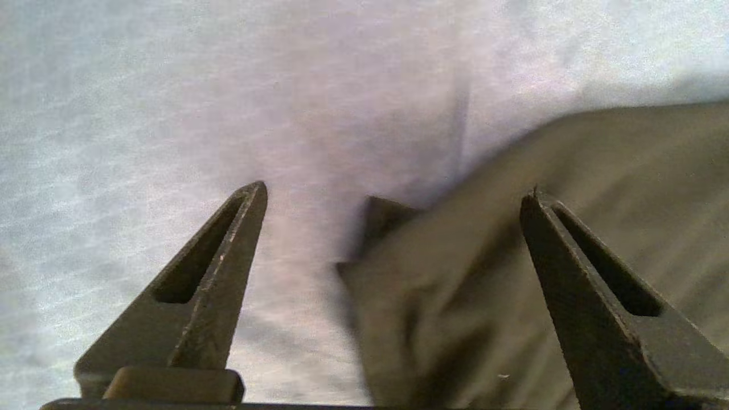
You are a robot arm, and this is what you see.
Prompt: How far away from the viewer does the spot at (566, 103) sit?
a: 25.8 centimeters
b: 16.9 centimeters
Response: b: 16.9 centimeters

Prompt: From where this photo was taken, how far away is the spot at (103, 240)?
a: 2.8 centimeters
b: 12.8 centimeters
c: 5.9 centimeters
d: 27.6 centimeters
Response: b: 12.8 centimeters

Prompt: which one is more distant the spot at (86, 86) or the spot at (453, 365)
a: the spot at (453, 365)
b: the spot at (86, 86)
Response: a: the spot at (453, 365)

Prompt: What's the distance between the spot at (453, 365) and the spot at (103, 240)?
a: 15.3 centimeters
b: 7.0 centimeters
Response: a: 15.3 centimeters

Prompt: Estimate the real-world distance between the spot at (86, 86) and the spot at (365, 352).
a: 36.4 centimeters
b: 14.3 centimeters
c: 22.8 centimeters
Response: b: 14.3 centimeters

